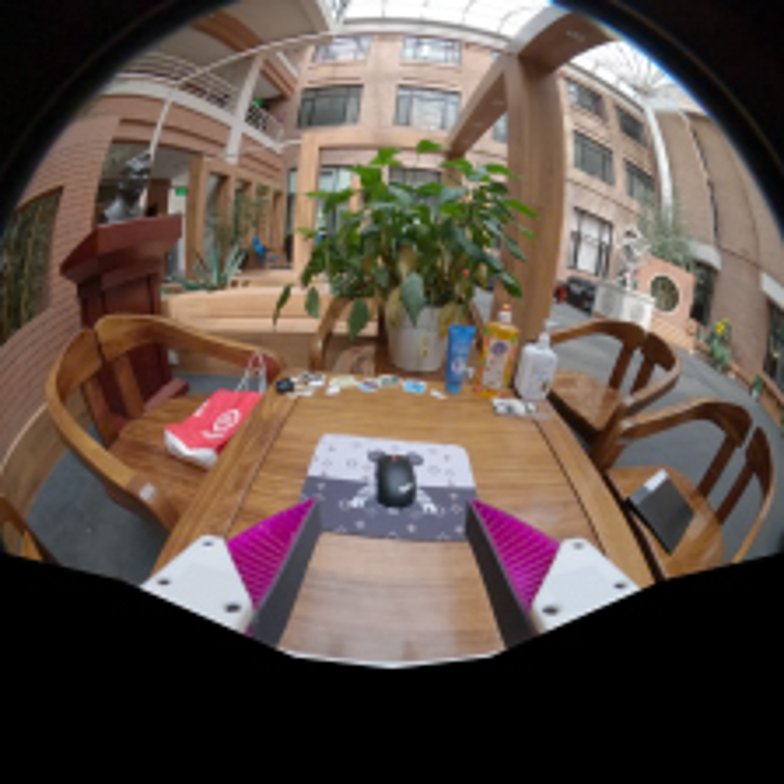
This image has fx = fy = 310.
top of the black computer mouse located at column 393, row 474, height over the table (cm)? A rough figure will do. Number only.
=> 3
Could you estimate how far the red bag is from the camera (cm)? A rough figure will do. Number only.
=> 66
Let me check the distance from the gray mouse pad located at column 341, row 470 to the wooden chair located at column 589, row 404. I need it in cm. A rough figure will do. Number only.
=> 111
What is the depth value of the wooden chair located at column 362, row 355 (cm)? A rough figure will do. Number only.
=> 136
